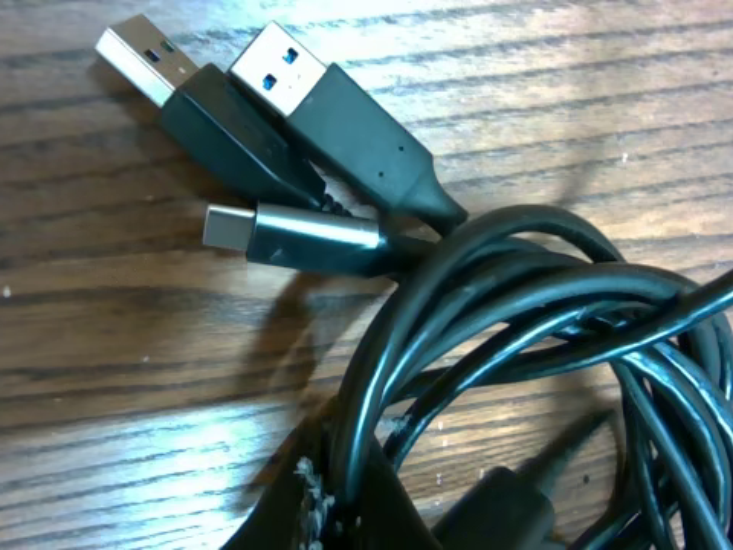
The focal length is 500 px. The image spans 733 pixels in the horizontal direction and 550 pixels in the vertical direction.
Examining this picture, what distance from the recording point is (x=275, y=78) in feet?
0.27

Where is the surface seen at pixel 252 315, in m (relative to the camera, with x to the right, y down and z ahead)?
(-0.023, 0.008, 0.100)

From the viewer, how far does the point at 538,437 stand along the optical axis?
13.6 cm

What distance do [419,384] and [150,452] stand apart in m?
0.06

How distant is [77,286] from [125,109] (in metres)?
0.03

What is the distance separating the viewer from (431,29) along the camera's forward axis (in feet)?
0.32

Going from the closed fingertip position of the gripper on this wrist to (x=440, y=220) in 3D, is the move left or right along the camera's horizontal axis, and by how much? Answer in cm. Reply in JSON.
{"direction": "right", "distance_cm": 1.9}

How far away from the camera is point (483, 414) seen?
0.418 ft

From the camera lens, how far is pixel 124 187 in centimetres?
8.6

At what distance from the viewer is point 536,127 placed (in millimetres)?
112

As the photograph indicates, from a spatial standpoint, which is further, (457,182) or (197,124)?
(457,182)

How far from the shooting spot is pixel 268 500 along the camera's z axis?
0.06 meters

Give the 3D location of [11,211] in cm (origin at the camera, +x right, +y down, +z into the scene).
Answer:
(-6.0, -1.1, 8.1)

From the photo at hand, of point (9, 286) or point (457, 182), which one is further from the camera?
point (457, 182)

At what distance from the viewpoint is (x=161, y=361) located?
9.6 centimetres

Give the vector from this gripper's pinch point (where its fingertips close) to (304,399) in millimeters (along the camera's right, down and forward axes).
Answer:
(-9, -7, 14)

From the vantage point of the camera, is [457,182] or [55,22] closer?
[55,22]

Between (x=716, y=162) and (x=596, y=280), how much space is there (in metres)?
0.07

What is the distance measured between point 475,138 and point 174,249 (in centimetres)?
6.6

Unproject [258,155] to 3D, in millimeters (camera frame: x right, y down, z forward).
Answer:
(-18, -20, 82)

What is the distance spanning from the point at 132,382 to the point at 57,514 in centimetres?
3.1

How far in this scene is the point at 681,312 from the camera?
0.10 metres

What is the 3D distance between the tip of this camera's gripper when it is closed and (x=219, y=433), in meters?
0.03

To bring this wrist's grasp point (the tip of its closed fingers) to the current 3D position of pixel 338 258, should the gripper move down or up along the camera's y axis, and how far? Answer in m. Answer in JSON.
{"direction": "up", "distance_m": 0.037}

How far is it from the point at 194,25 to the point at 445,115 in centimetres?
5.1
